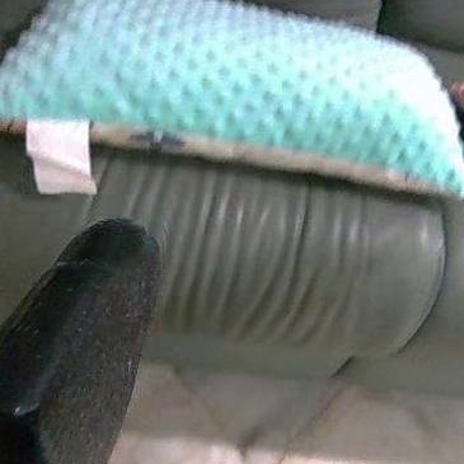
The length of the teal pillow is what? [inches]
15.7 inches
